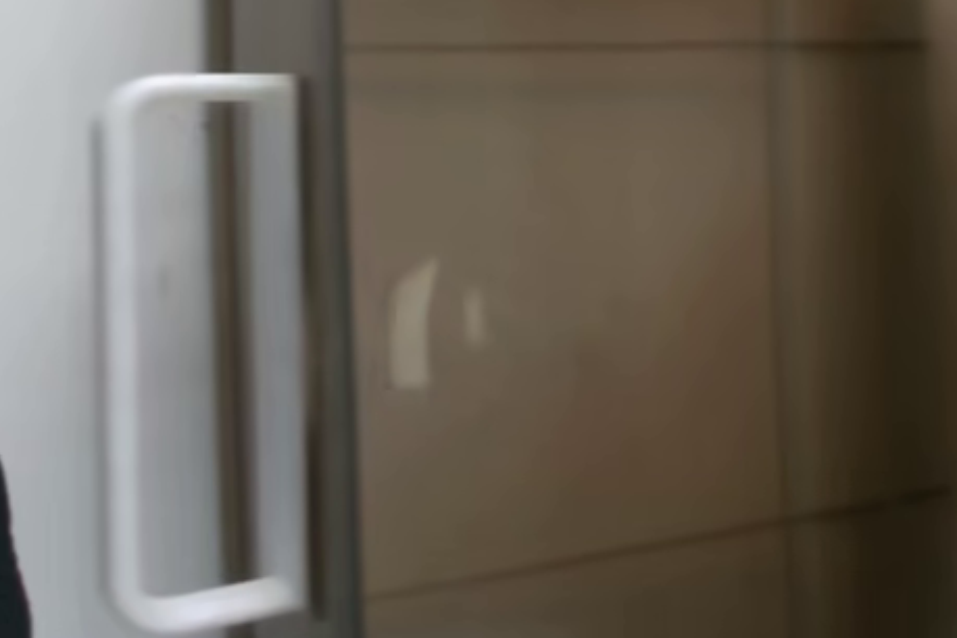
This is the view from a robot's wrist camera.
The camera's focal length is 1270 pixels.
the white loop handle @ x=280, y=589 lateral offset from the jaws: 3.5 centimeters to the left
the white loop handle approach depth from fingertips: 9.1 centimeters
